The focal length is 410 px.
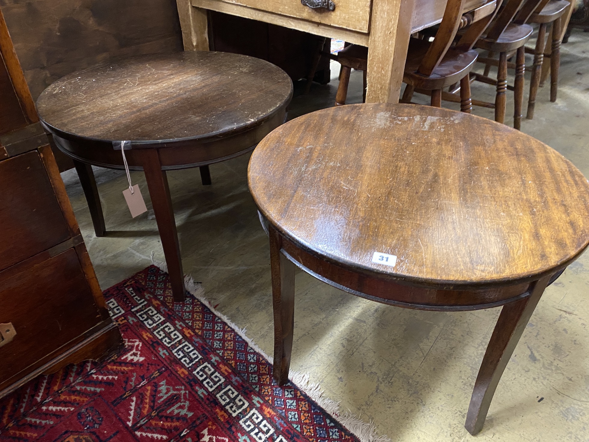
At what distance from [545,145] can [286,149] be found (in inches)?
25.5

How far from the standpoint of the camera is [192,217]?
6.27ft

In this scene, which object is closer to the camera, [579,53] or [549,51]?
[549,51]

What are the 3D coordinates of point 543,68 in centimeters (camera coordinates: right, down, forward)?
(187, -115, 312)

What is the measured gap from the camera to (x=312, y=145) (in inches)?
40.4

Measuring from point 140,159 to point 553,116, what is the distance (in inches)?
109

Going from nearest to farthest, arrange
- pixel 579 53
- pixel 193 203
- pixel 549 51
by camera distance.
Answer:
pixel 193 203 → pixel 549 51 → pixel 579 53

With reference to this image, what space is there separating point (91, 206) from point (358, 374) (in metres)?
1.23

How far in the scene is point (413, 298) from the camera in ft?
2.45

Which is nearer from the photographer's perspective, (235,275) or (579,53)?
(235,275)

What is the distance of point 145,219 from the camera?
190 cm

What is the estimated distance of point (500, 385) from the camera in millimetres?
1226

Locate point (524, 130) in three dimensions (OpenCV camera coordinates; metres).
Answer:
(1.47, -0.57, 2.64)

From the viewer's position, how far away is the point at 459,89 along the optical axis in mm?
2574

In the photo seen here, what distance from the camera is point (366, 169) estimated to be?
37.3 inches

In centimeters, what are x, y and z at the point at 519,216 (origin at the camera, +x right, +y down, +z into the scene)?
(43, -1, 80)

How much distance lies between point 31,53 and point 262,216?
1449 millimetres

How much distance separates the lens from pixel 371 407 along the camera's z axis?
117 centimetres

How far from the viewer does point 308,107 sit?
2.89 meters

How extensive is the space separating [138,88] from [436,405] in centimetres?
134

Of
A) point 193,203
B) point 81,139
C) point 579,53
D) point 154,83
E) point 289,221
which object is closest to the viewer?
point 289,221

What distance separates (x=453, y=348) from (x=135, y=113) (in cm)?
122
